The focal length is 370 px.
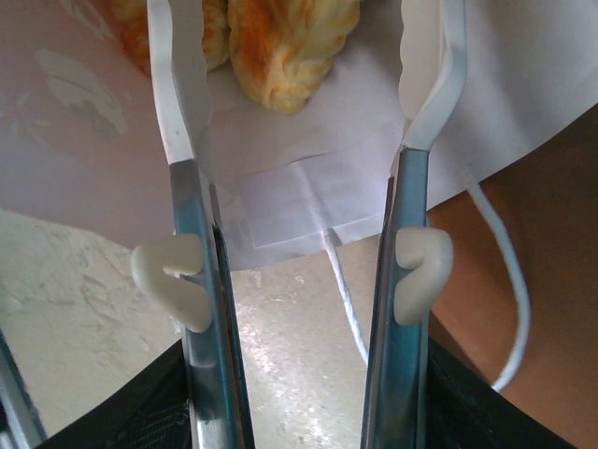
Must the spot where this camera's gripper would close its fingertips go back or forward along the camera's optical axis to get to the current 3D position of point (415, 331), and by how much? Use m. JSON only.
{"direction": "back", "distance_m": 0.021}

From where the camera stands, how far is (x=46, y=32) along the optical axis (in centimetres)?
14.0

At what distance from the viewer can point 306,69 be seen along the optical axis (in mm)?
177

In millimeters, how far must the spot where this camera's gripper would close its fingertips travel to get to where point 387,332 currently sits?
29

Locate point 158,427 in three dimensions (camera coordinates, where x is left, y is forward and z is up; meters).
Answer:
(0.026, 0.067, -0.038)

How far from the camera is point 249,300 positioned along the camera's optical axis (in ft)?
0.739

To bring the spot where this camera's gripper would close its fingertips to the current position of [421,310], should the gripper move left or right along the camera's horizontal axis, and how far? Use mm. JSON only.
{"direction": "right", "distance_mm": 23}

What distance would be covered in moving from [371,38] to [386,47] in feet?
0.034

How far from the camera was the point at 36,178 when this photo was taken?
106 millimetres

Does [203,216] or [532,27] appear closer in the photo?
[203,216]

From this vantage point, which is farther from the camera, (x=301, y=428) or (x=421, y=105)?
(x=301, y=428)

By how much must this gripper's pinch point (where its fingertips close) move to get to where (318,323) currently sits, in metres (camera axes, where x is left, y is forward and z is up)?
(-0.009, 0.113, -0.025)

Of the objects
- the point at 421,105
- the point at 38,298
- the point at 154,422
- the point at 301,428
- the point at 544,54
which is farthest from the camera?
the point at 38,298

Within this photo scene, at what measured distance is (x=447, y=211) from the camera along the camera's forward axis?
0.188 metres

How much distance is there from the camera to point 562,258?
0.168 metres

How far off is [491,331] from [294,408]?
0.375 ft

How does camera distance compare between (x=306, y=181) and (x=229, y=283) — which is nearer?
(x=229, y=283)

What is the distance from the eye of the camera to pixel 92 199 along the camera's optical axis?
0.404 ft

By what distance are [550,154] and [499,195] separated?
30mm

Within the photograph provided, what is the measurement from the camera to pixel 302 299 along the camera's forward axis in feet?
0.701

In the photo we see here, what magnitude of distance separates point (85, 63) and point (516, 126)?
0.201 m

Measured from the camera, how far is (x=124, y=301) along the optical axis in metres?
0.259

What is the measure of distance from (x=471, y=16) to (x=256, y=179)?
149mm

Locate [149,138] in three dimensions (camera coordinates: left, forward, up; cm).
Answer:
(7.1, 17.3, 4.0)

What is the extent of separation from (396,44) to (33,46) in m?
0.175

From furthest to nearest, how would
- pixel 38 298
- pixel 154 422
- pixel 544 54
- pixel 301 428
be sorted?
pixel 38 298 → pixel 301 428 → pixel 544 54 → pixel 154 422

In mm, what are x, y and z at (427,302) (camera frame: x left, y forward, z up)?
(-25, 72, -16)
